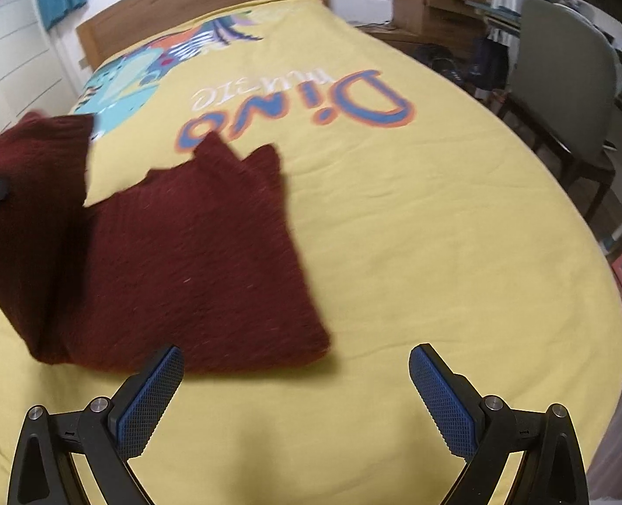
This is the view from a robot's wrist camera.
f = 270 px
(1) Work out how far the yellow bedspread at x=413, y=252 is from the camera's viewpoint. No need to be exact.
Solution: The camera is 214 mm from the yellow bedspread at x=413, y=252.
(2) Which of point x=254, y=108 or point x=520, y=197 is the shorter distance from the camera?
Solution: Pretty sure it's point x=520, y=197.
(3) Camera-to-point x=75, y=326 range? No need to be exact.
Solution: Roughly 187 mm from the viewpoint.
(4) How far does point x=395, y=115 lie from the point of view of this shot? No need to be exact.
Solution: It's roughly 330 mm from the lens.
(5) What is the depth value of point x=148, y=236? No need to be exact.
Solution: About 237 mm.
